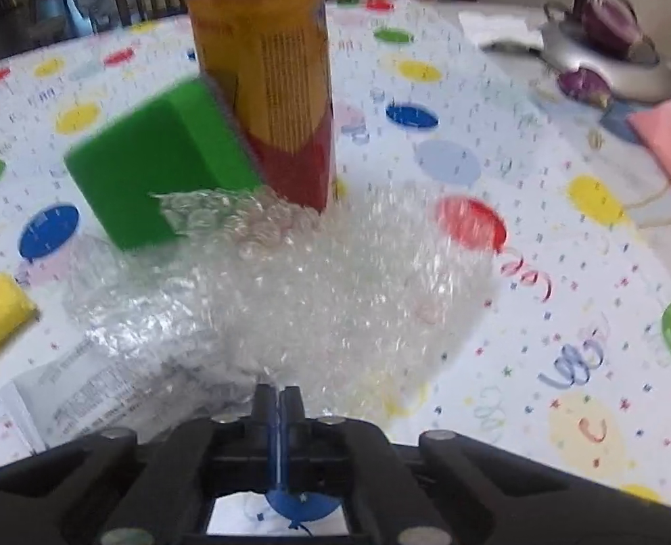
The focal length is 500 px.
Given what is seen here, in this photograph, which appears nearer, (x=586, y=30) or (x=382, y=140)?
(x=382, y=140)

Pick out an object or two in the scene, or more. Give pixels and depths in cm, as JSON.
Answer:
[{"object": "green sponge", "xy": [160, 168], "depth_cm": 21.6}]

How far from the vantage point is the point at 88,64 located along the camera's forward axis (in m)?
0.481

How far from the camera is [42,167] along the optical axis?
0.345m

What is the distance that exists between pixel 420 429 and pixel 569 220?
0.177m

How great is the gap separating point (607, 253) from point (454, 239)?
0.323 feet

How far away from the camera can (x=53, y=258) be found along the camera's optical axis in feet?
0.903

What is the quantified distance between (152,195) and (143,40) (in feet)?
1.291

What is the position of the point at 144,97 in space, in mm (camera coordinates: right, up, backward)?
(-168, 159, -412)

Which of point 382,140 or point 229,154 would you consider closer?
point 229,154

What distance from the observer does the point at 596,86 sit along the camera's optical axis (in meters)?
0.396

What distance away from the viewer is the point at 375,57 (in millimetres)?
456

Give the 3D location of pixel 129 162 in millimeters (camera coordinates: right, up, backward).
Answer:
(-96, 53, -221)

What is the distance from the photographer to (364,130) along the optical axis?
0.363 metres

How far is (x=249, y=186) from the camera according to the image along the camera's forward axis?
21.9cm

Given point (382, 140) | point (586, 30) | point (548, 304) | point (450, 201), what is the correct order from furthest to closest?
point (586, 30)
point (382, 140)
point (450, 201)
point (548, 304)

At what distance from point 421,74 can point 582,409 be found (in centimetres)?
32.9

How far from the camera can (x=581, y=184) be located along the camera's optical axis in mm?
320
